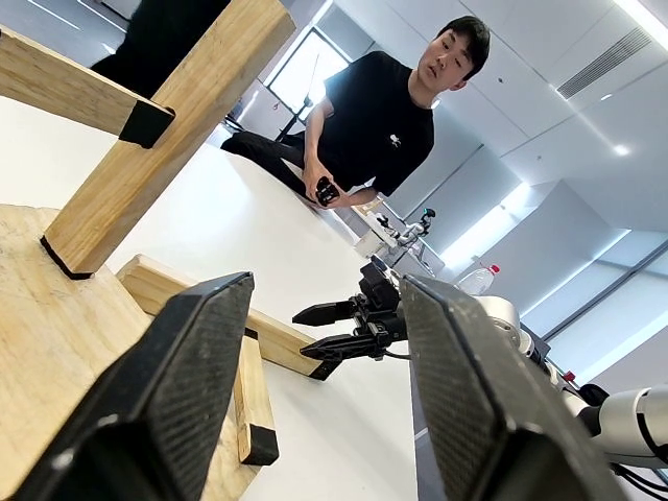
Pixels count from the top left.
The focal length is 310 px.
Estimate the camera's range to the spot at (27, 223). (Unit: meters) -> 0.207 meters
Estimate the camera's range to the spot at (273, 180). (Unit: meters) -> 1.028 meters
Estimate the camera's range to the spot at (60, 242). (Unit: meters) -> 0.202 meters
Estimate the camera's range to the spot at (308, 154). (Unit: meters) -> 1.150 meters
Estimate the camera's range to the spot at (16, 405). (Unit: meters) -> 0.135 meters
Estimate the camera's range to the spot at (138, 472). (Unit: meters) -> 0.052 meters
